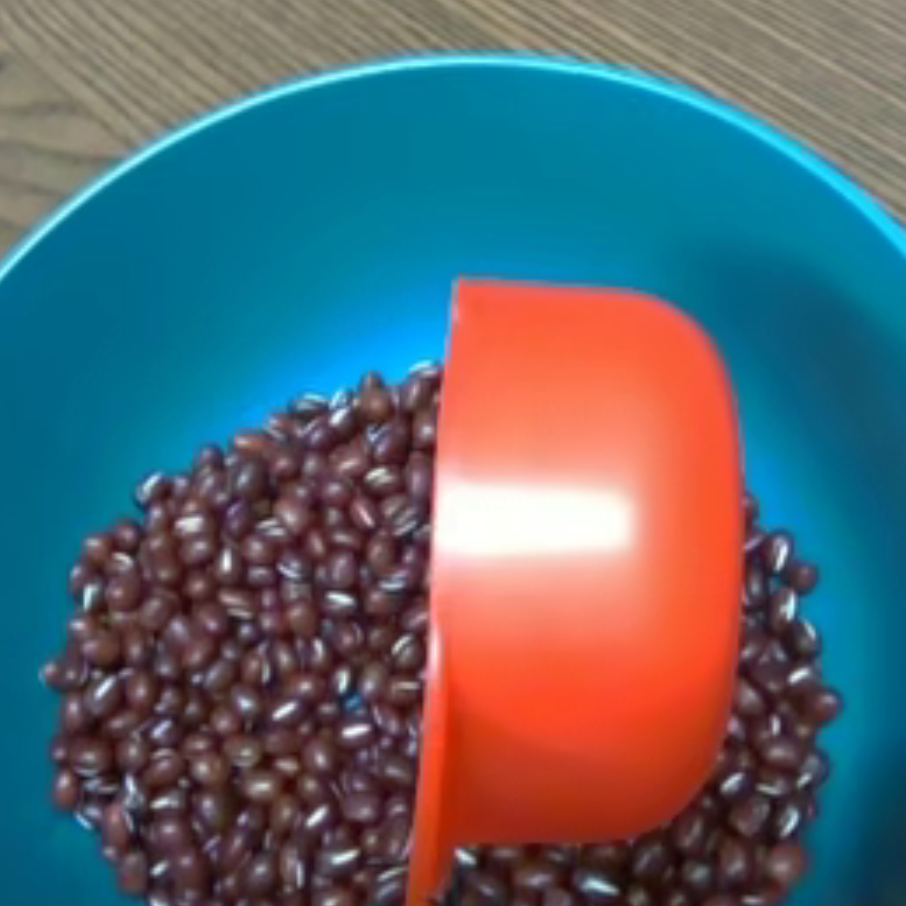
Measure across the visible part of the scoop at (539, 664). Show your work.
True span ≈ 2.8 cm
Endpoints: (432, 657), (732, 678)
Span in the image = √((732 − 432)² + (678 − 657)²) = 301 px
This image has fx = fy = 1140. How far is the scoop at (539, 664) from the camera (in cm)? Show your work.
Distance from the camera = focal length × true span ÷ span in the image = 1140 × 2.8 ÷ 301 = 10.6 cm
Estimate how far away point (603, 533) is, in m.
0.101
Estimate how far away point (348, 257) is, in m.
0.208
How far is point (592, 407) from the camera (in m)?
0.105
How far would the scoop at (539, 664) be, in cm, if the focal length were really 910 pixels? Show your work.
Distance from the camera = focal length × true span ÷ span in the image = 910 × 2.8 ÷ 301 = 8.5 cm
